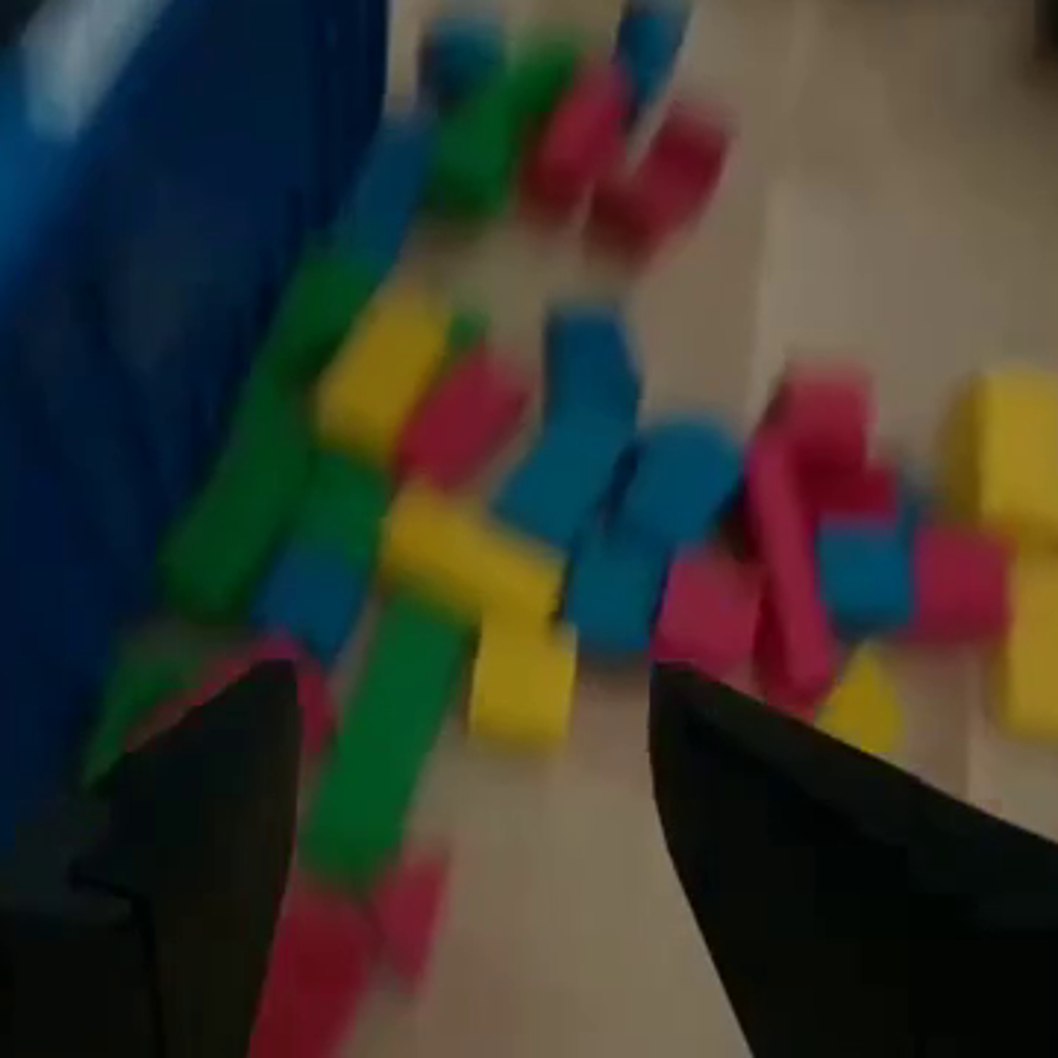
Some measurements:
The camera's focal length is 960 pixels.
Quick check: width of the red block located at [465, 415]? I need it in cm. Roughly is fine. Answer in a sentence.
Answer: The physical width of the red block located at [465, 415] comes out to 3 cm.
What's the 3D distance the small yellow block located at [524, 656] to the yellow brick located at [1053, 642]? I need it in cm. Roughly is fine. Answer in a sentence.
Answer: Measured point to point, the small yellow block located at [524, 656] and the yellow brick located at [1053, 642] are 18 cm apart.
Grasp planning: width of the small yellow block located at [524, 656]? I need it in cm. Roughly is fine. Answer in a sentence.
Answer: Measured across, the small yellow block located at [524, 656] comes to 3 cm.
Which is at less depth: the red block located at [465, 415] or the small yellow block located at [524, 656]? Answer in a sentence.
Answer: When the red block located at [465, 415] and the small yellow block located at [524, 656] are compared by distance to the camera, the closer is the small yellow block.
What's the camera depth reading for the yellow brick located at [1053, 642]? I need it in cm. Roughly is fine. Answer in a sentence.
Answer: The depth of the yellow brick located at [1053, 642] is 31 cm.
